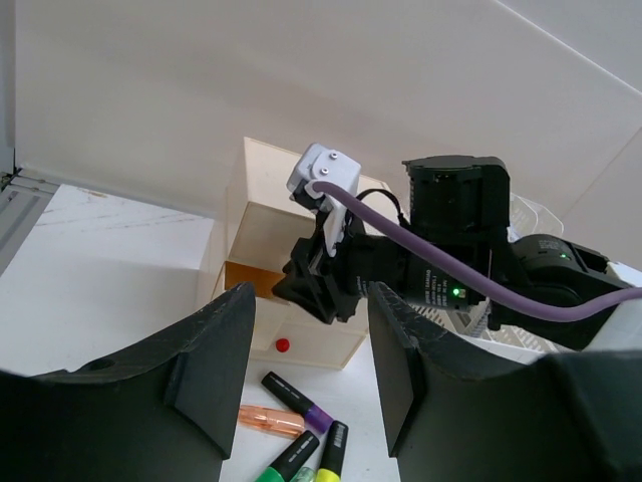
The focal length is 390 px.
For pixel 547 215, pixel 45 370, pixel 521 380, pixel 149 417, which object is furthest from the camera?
pixel 547 215

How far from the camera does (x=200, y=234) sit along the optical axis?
2.346ft

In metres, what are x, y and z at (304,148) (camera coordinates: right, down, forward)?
(-0.037, -0.187, 0.747)

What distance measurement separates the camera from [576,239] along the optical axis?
0.952m

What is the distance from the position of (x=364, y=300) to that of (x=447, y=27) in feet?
1.620

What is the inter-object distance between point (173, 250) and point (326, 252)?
0.415m

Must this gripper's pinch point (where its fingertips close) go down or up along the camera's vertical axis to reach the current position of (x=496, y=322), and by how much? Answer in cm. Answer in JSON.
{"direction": "down", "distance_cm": 3.9}

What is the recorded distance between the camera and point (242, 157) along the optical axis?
48.7 centimetres

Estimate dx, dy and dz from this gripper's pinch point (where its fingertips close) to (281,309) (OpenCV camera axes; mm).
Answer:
(-48, 63, 346)

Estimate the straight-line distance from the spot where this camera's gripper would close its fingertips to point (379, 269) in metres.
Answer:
0.177

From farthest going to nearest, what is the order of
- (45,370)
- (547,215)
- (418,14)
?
(547,215) > (418,14) > (45,370)

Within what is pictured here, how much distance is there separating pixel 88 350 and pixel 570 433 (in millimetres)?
525

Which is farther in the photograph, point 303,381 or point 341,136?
point 341,136

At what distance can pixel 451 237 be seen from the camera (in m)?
0.280

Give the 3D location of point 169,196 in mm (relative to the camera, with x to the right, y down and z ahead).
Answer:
(-299, -97, 754)

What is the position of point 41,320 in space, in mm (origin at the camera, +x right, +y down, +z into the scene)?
(-333, 87, 458)

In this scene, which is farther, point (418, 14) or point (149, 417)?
point (418, 14)

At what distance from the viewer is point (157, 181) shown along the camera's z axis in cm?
73.3

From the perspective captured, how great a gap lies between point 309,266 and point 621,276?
9.04 inches

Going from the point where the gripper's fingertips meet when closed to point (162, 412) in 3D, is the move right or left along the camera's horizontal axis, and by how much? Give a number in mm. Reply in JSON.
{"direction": "left", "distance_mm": 23}

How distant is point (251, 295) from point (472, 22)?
717 millimetres

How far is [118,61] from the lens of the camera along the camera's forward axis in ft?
1.985

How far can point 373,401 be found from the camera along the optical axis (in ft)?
1.888

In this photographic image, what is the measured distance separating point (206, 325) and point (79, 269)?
540 mm

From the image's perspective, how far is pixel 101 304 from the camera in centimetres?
51.0

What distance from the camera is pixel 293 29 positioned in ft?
2.039

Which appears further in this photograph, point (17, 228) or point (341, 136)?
point (341, 136)
